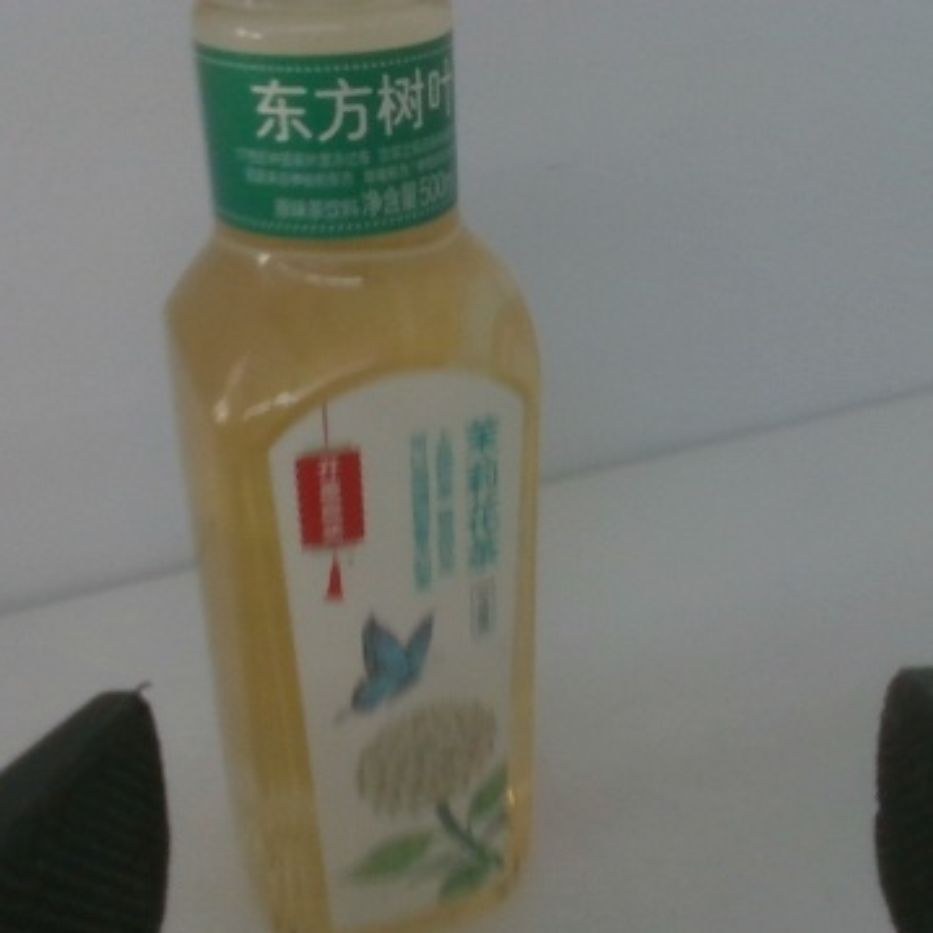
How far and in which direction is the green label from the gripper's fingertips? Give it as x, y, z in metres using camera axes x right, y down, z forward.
(-0.026, -0.083, 0.057)
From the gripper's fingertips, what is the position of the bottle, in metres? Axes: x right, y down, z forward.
(-0.023, -0.054, 0.067)
